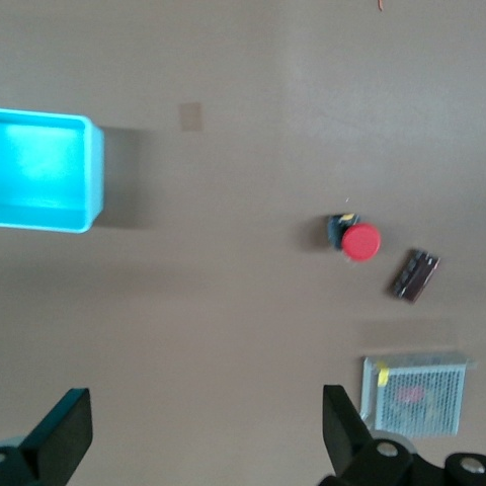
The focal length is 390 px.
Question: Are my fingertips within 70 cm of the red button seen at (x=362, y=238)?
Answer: Yes

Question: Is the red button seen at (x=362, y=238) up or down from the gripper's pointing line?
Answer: Up

